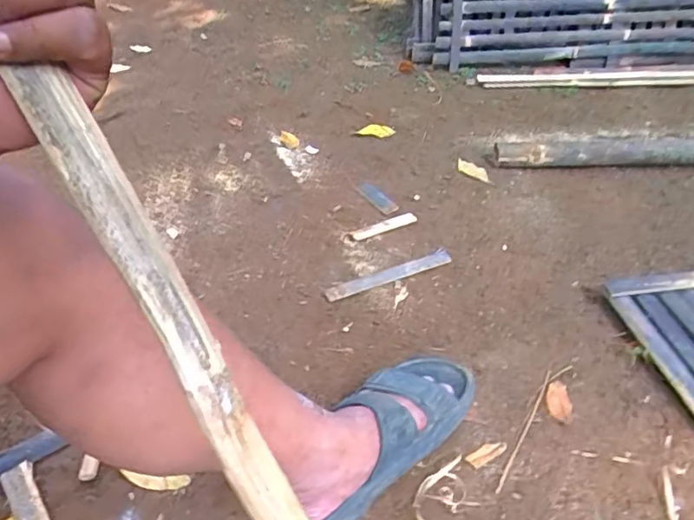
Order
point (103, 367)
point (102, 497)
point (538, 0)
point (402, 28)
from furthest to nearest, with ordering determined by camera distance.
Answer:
point (402, 28) > point (538, 0) > point (102, 497) > point (103, 367)

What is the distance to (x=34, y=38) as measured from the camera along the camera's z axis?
0.703 feet

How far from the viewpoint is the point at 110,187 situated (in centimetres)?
23.9

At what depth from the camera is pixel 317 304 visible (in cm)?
87.1

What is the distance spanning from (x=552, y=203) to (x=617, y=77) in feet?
2.566

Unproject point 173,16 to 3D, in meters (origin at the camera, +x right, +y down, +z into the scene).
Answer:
(-0.628, -0.879, 1.966)

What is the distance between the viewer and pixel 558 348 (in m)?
0.797

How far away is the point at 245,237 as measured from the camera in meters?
1.000

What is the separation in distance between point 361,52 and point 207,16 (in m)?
0.602

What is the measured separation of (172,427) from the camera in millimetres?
400

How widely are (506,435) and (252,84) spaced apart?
4.011 ft

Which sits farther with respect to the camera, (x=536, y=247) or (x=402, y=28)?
(x=402, y=28)

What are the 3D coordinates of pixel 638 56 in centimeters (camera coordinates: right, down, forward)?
(87.7, -61.3, 163.9)

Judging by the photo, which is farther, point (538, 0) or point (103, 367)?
point (538, 0)

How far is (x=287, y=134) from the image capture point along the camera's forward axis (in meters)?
1.284

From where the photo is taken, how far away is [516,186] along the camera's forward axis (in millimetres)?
1142

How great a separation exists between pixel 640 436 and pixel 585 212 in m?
0.501

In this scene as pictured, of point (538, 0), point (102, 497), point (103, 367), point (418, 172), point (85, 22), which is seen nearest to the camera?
point (85, 22)

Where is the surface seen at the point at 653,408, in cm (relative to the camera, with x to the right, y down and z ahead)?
(40.5, 19.6, 71.9)

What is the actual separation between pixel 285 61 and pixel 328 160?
1.930 feet

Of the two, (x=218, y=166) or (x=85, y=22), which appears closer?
(x=85, y=22)

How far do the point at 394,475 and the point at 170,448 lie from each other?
0.284 m

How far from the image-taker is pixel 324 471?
21.56 inches
